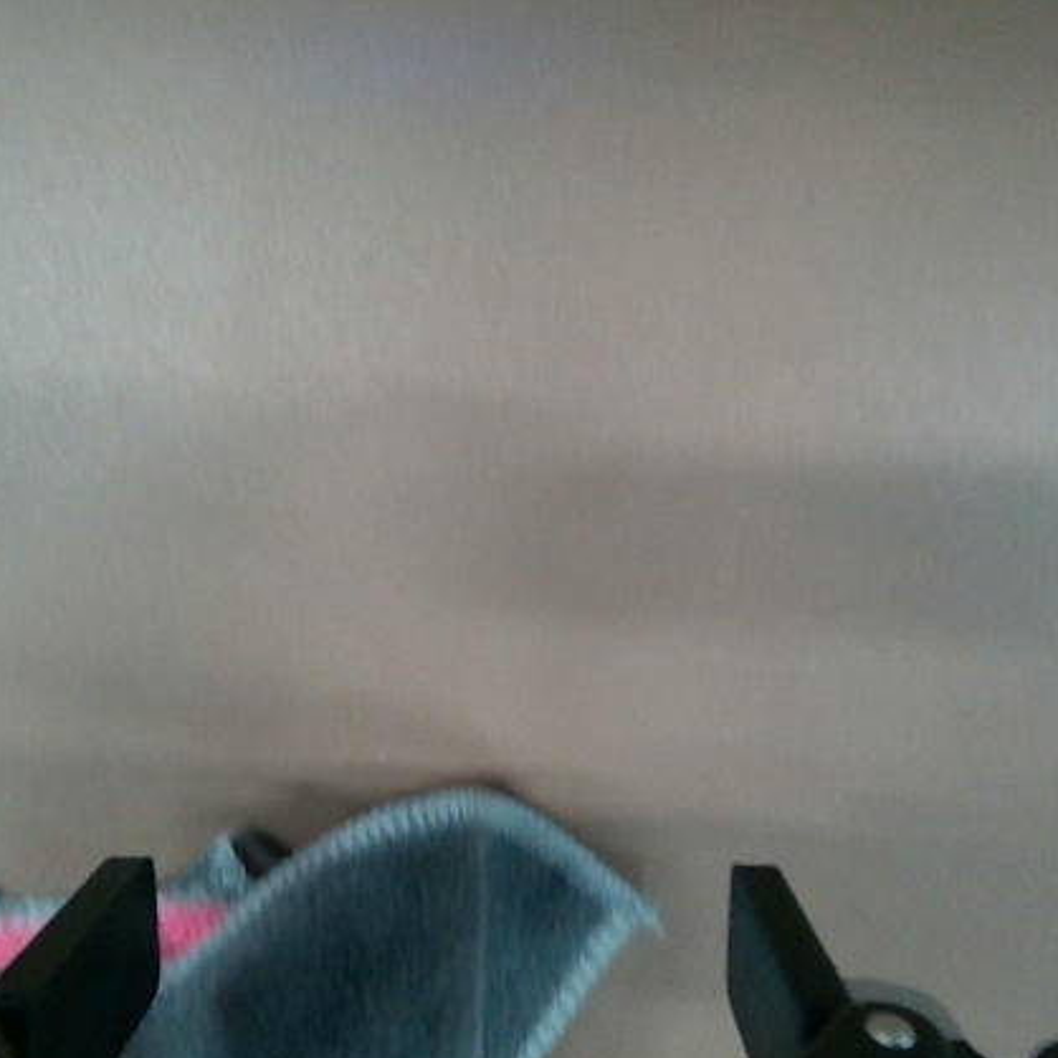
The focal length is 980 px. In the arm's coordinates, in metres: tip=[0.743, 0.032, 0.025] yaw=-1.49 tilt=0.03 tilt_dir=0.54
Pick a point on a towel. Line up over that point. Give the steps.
Towel: at (388, 983)
Going straight down, the gripper lands at: (460, 837)
Error right in the picture ~ -0.013 m
Error up in the picture ~ -0.023 m
Picture right, in the arm's axes = (cos(yaw), sin(yaw)) = (cos(-1.49), sin(-1.49)) = (0.081, -0.997)
Picture up, in the arm's axes = (-sin(yaw), cos(yaw)) = (0.997, 0.081)
Move = error right * picture right + error up * picture up = -0.013 * (0.081, -0.997) + (-0.023) * (0.997, 0.081) = (-0.024, 0.011) m
Target = tip + move = (0.743, 0.032) + (-0.024, 0.011) = (0.719, 0.043) m
Length of the move = sqrt((-0.024)**2 + 0.011**2) = 0.026 m
Already lined up (within 0.02 m)? 0.026 >= 0.02, so no
